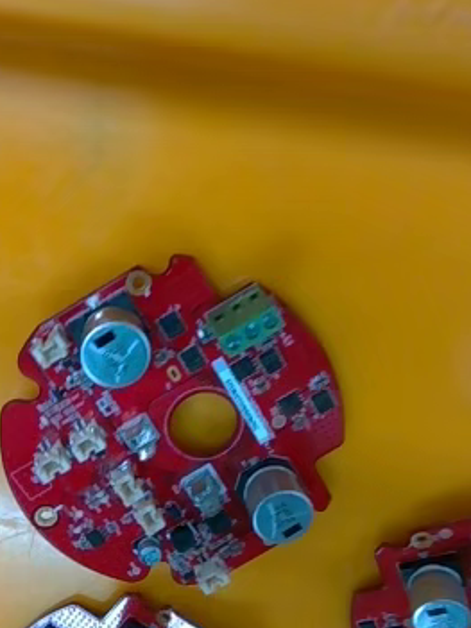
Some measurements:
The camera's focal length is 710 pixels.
How far back from the lens is point column 291, row 621? 8.8 inches
Say the depth of point column 378, row 534. 8.3 inches
What is the distance between the camera and point column 260, row 337? 6.6 inches
